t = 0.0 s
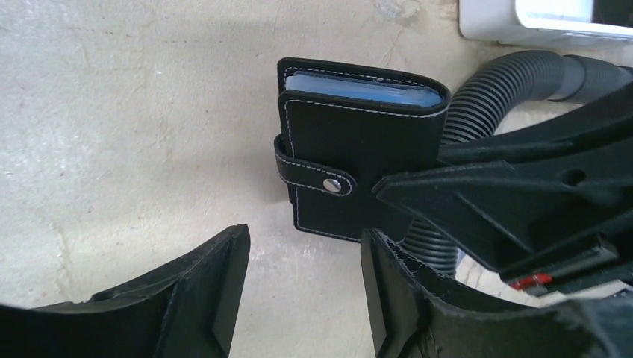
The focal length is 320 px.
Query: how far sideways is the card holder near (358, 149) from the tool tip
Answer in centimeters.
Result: Right by 2.5 centimeters
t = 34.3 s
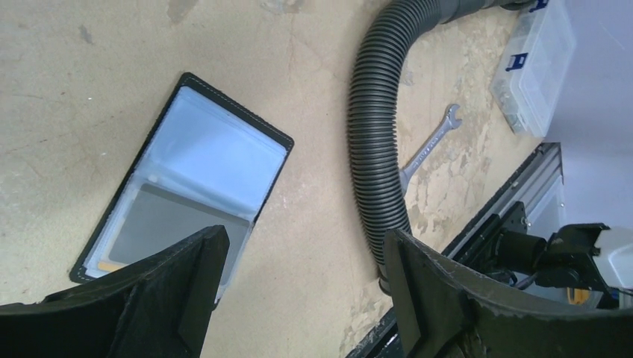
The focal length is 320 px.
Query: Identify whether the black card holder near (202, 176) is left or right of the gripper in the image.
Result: Left
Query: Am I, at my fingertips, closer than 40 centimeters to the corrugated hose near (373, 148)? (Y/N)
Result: Y
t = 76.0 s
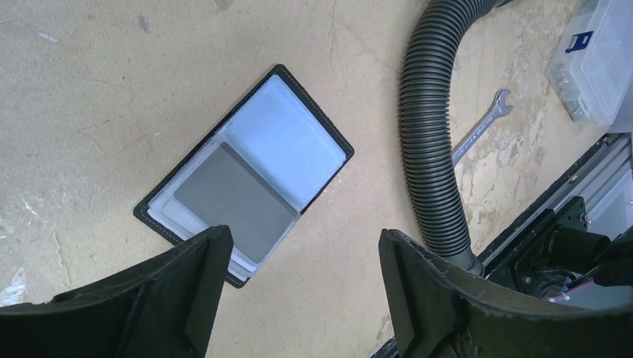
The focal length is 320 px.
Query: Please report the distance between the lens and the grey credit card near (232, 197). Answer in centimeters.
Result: ~24.4 centimeters
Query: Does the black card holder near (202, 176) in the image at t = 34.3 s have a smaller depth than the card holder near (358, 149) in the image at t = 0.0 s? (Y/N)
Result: N
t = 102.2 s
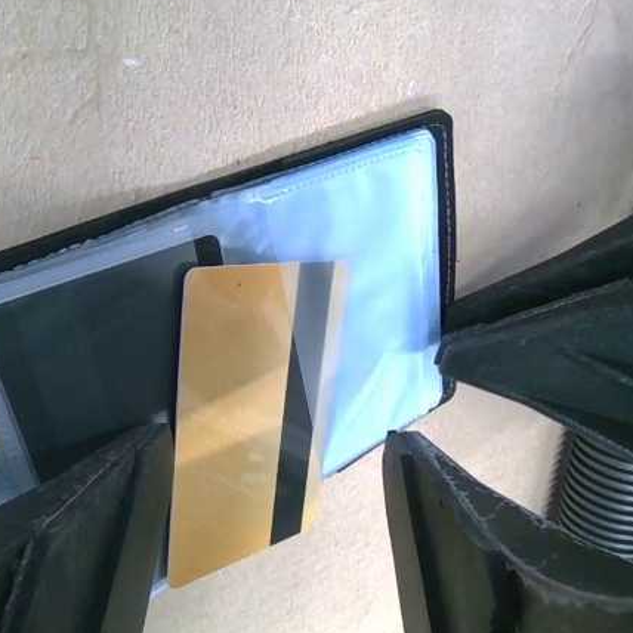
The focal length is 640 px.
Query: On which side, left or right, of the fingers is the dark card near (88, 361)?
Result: Left
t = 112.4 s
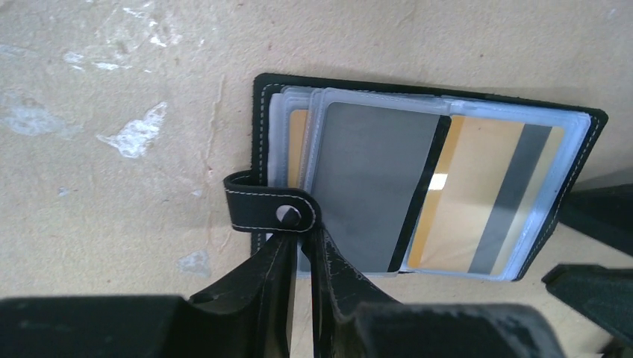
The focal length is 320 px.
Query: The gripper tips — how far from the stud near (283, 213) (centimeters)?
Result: ~1.9 centimeters
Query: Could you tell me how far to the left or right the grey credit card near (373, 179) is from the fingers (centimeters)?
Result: Right by 3.1 centimeters
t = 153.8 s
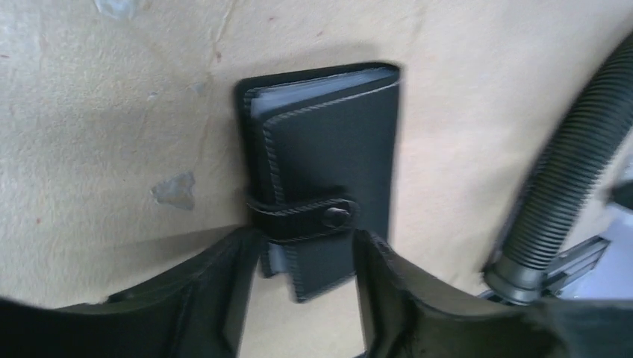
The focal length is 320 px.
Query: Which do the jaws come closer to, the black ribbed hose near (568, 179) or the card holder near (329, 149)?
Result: The card holder
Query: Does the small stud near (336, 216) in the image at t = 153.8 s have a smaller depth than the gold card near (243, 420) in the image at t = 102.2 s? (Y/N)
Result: Y
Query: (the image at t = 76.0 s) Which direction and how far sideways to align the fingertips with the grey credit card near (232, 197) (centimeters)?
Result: Left by 6.0 centimeters
